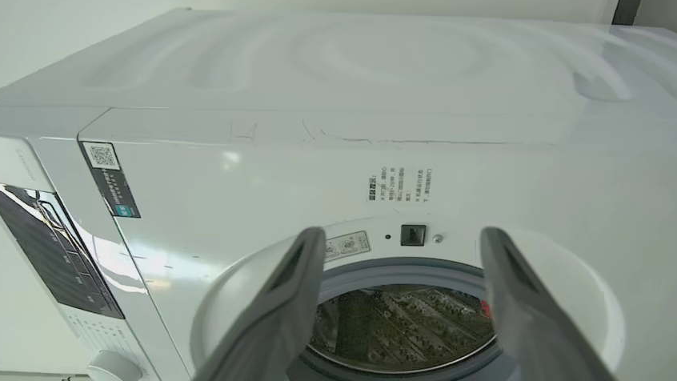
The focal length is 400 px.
### Is the spot at pixel [577, 18] farther from the camera than the spot at pixel [494, 26], or is it the other way around? Reply in plain English.
Farther: the spot at pixel [577, 18]

### In three-dimensional space, how far apart are the spot at pixel [577, 18] and the spot at pixel [240, 178]? Reply in plain English.
Just about 79.2 cm.

### I wonder if the spot at pixel [227, 211] is further away from the camera than the spot at pixel [575, 142].
Yep.

### State how much farther from the camera the spot at pixel [420, 312] is than the spot at pixel [240, 178]. Reply in plain English.
Just about 48.1 cm.

### Is the spot at pixel [286, 305] less than 20 cm out from the lens?
Yep.

### Please determine how far apart the spot at pixel [575, 142] and the spot at pixel [420, 312] are. Reply in plain English.
They're about 59.1 cm apart.

### Quick check: how far is the spot at pixel [286, 305] from the spot at pixel [227, 211]? Reply in plain English.
They're about 24.5 cm apart.

